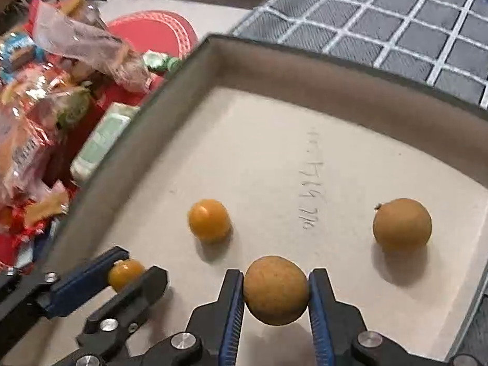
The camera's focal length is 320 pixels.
the tan fruit at (x=276, y=296) is the destination; in depth from the camera, the cloth at (x=438, y=15) goes closer
If the robot picked up the tan fruit at (x=276, y=296), it would carry it to the cloth at (x=438, y=15) by moving it to the right in the frame.
In this photo, the way the cloth at (x=438, y=15) must go, left or right, to reach the loose orange fruit at (x=208, y=221) is left.
Pushing the tan fruit at (x=276, y=296) to the loose orange fruit at (x=208, y=221) moves it, in depth from the camera, farther
Sliding the cloth at (x=438, y=15) over to the tan fruit at (x=276, y=296) would move it in the image in this vertical direction: down.
Considering only the image's vertical axis, the way the tan fruit at (x=276, y=296) lies from the loose orange fruit at (x=208, y=221) is down.
